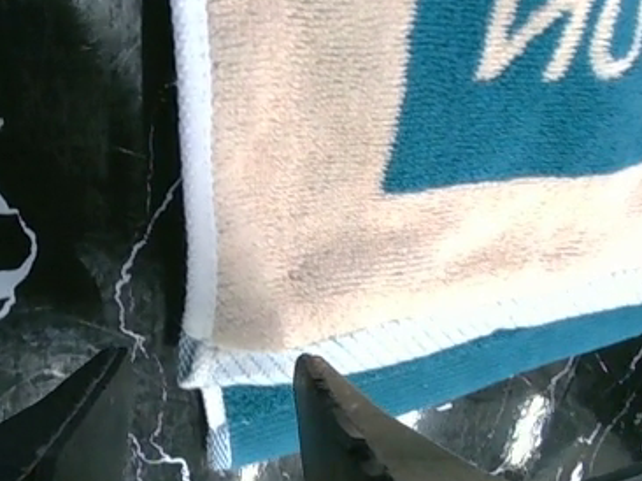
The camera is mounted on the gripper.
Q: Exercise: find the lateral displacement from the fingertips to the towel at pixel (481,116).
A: 6.2 centimeters right or so.
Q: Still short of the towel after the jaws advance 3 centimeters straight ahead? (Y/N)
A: Y
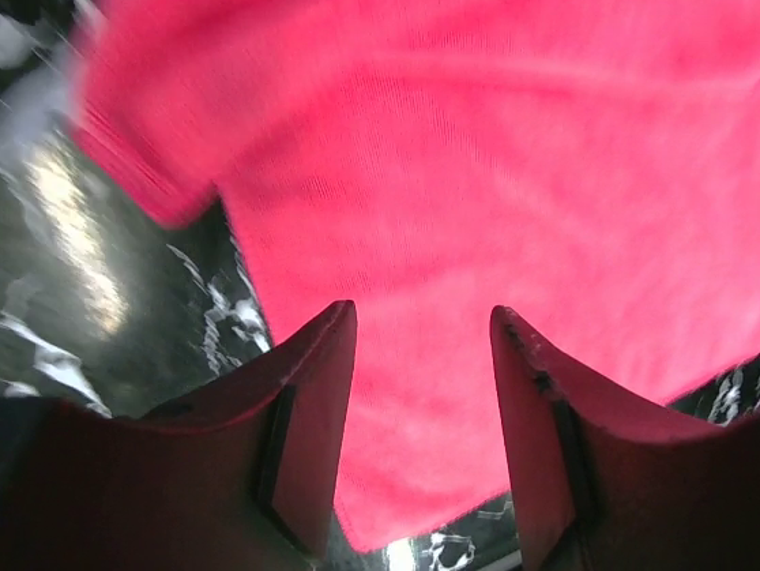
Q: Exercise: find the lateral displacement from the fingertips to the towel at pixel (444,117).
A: 0.7 centimeters right or so.
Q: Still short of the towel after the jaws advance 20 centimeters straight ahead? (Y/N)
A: N
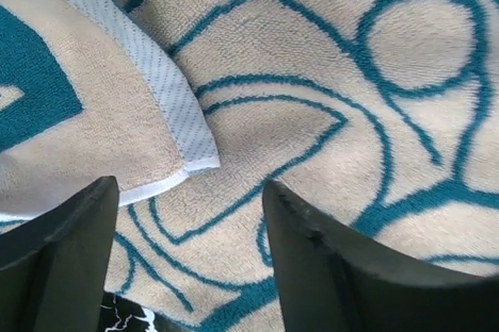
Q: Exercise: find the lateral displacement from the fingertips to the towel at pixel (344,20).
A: 6.1 centimeters right or so.
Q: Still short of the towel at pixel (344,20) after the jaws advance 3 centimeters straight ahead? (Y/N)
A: Y
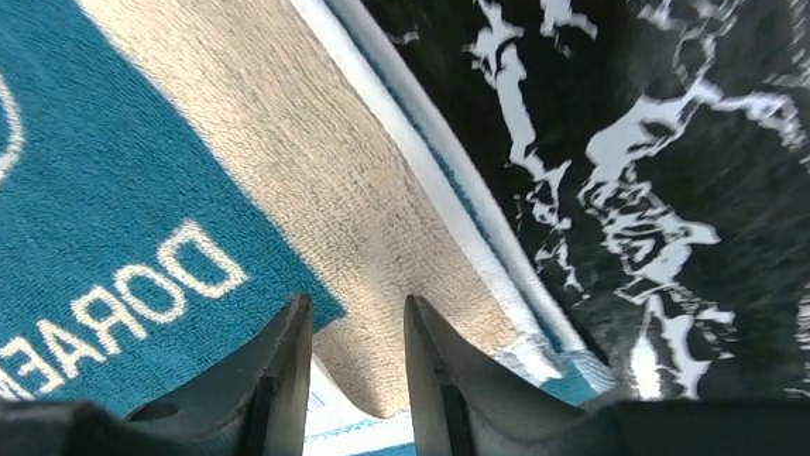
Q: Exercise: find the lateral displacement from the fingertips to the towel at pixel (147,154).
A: 6.2 centimeters left or so.
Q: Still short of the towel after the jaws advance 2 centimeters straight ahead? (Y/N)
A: Y
